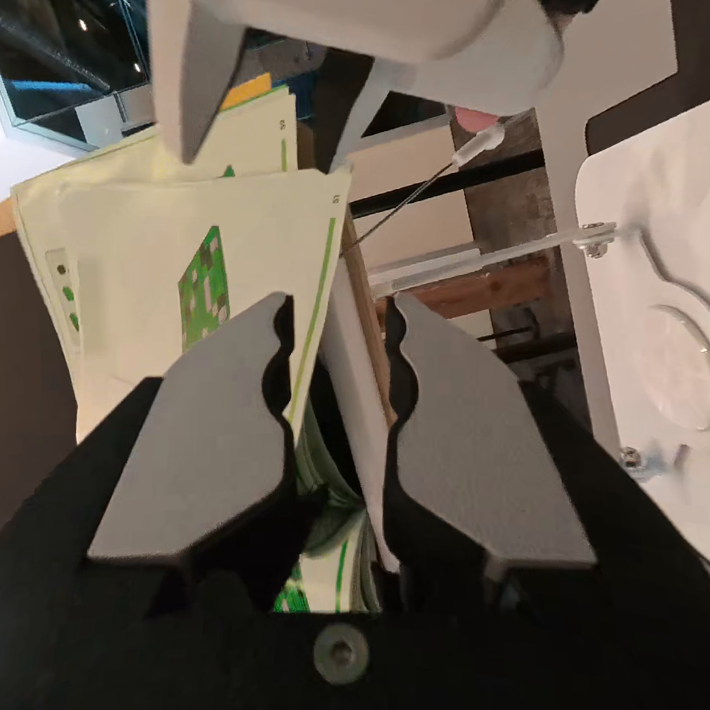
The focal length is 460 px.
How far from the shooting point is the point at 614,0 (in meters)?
0.216

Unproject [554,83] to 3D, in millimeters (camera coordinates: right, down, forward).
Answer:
(127, -174, 291)

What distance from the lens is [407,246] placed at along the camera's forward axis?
3.617 m

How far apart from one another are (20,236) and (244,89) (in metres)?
0.162

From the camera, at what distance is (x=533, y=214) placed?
7.495ft

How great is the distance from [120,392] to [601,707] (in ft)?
0.787

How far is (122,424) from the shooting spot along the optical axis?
8.2cm

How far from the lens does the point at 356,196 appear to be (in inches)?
139.66

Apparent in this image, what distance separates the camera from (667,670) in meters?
0.055

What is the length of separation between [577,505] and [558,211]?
313 mm

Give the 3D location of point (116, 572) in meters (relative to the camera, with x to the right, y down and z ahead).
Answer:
(-0.032, 0.028, 0.061)

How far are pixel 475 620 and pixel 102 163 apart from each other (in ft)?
0.809

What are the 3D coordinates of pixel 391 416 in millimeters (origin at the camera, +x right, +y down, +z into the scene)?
(16, 27, 211)

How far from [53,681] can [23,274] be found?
0.278 metres

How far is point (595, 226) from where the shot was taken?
24.5cm

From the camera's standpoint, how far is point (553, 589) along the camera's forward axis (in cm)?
6.2

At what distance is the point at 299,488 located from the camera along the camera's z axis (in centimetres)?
18.0
